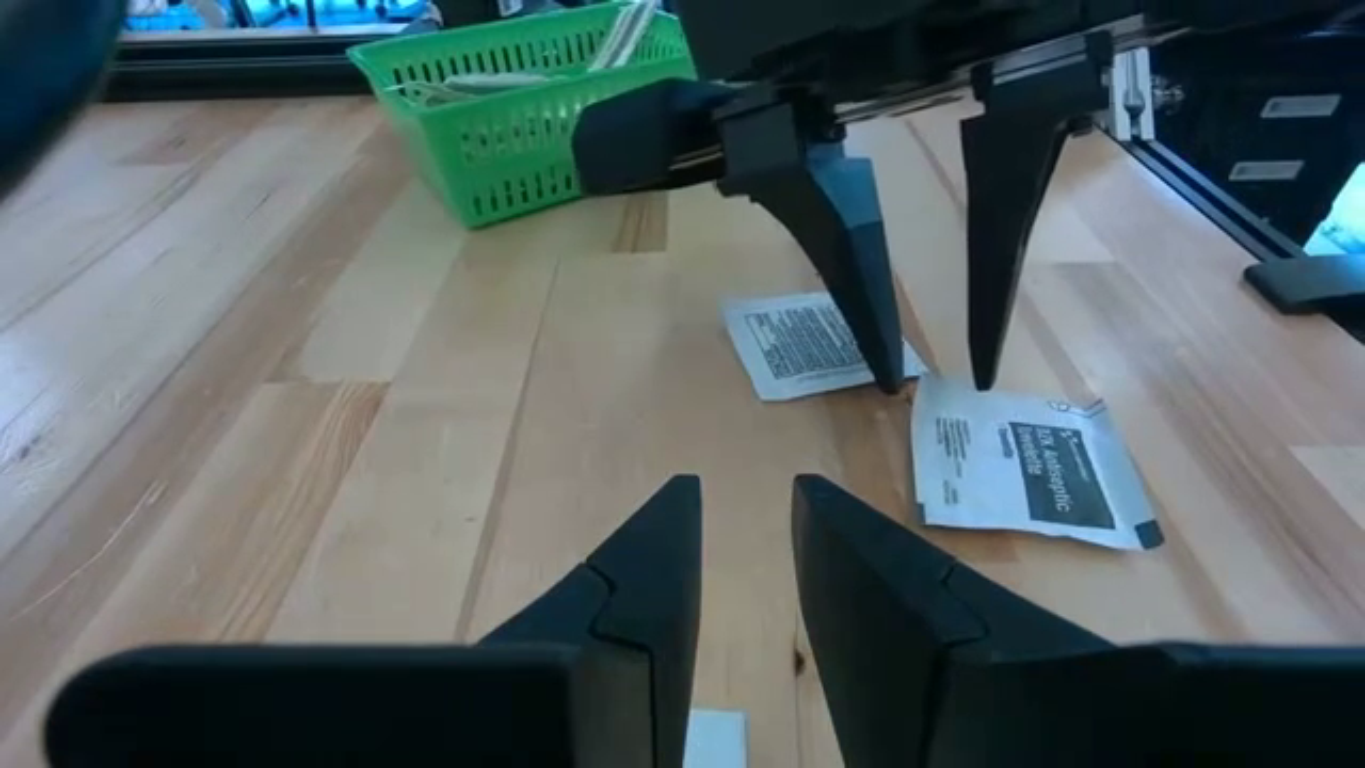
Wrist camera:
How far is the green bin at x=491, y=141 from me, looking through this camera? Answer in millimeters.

Roughly 283 millimeters from the viewpoint.

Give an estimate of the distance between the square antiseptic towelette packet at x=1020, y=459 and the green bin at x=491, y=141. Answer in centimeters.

Straight line: 23.1 centimeters.

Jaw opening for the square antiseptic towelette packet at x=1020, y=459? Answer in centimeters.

Close to 6.0 centimeters.

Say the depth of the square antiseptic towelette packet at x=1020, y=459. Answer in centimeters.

Somewhere near 19.3 centimeters.

